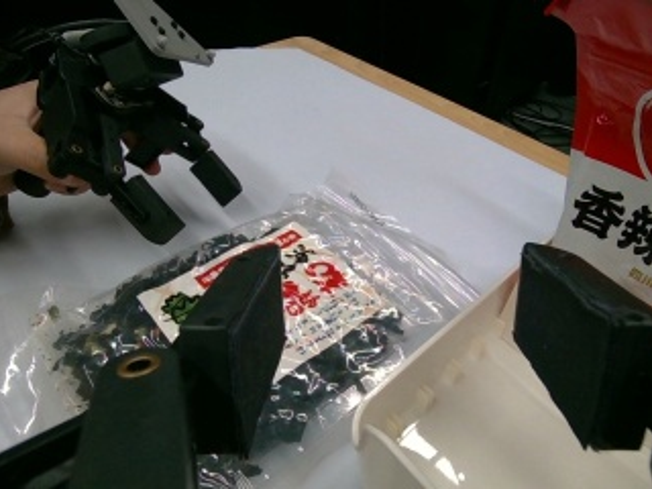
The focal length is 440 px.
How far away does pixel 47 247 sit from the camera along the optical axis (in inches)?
13.92

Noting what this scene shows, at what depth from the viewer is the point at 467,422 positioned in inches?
9.54

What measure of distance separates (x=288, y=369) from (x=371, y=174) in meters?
0.232

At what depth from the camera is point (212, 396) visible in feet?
0.235

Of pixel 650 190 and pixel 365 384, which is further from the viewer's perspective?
pixel 365 384

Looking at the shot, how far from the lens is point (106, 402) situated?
6.1 centimetres

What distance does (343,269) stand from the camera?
0.994ft

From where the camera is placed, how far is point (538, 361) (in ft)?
0.286

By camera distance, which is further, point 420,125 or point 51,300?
point 420,125

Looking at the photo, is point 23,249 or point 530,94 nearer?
point 23,249

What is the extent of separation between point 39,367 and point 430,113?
1.444ft

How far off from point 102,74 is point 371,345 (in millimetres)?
233

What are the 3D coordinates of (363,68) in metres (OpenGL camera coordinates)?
(0.057, 0.258, -0.645)

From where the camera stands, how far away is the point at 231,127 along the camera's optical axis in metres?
0.485

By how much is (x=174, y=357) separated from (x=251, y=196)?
337 millimetres

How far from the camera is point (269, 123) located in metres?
0.493

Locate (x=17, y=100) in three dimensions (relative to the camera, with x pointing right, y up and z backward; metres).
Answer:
(-0.188, 0.088, -0.286)

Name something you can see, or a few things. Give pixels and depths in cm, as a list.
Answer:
- bag [331,308]: 27.9 cm
